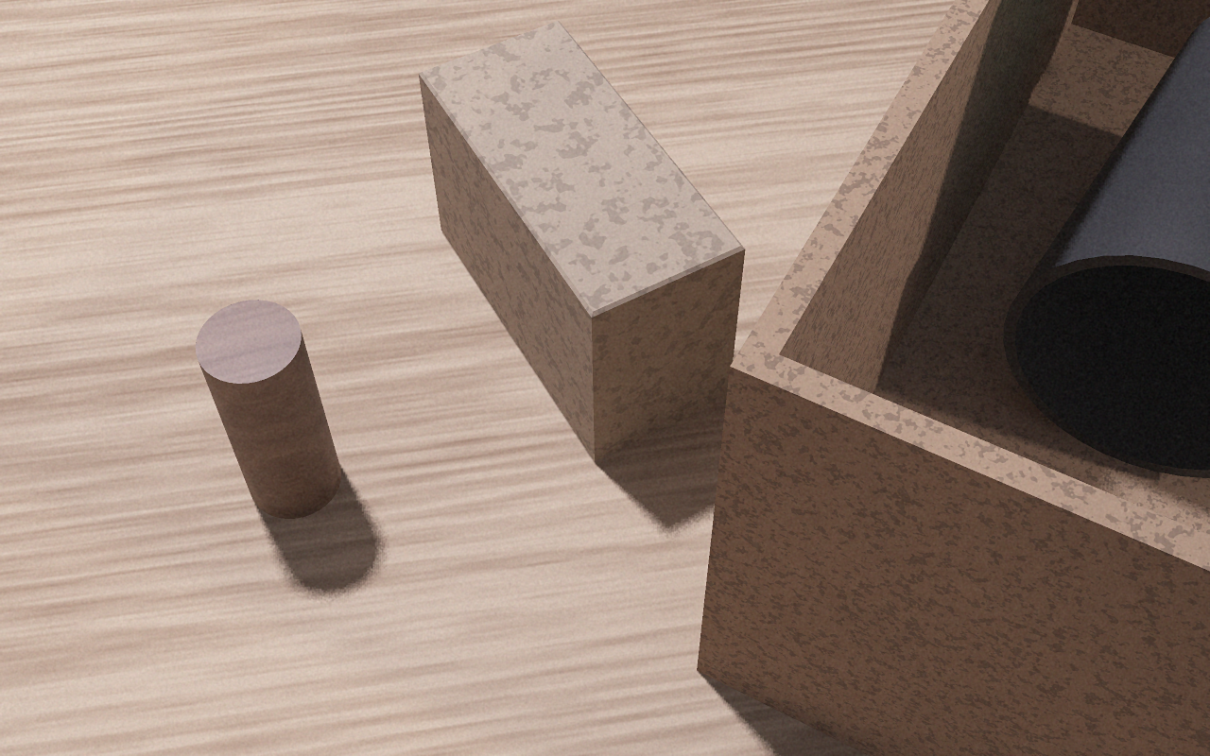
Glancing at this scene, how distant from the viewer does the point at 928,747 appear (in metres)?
0.308

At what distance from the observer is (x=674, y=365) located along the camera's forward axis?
35.6cm

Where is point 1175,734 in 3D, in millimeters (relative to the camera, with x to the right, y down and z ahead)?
(100, 63, 256)

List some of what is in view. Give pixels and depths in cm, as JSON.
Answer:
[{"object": "cylinder", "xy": [270, 406], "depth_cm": 32.4}]

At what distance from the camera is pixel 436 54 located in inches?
18.14

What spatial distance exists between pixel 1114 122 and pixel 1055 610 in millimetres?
237

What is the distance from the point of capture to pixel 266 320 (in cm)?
32.5

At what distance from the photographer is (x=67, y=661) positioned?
13.39 inches

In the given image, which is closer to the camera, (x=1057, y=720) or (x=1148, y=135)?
(x=1057, y=720)

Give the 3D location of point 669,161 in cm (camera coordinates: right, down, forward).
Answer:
(1.6, -5.2, 34.9)

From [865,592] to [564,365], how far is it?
11.2cm

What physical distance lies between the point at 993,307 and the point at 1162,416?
53mm

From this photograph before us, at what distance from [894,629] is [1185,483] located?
12.6cm

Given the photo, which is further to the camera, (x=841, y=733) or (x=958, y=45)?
(x=841, y=733)

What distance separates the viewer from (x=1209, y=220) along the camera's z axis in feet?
1.046

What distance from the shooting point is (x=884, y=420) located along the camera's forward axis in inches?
9.21

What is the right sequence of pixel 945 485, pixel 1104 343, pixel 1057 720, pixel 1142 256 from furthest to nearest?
pixel 1104 343
pixel 1142 256
pixel 1057 720
pixel 945 485

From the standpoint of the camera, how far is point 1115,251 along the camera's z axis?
1.046 feet
